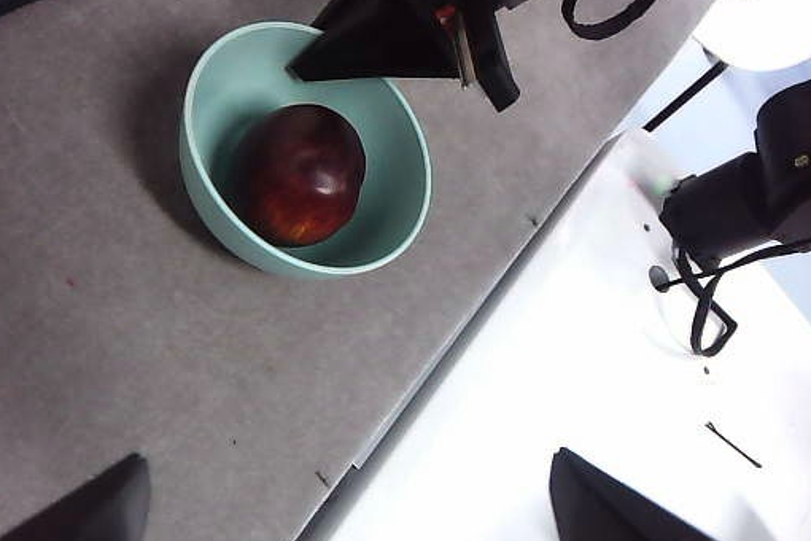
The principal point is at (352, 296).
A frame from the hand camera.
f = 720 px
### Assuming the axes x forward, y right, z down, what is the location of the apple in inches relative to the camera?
(12.0, -0.9, -2.3)

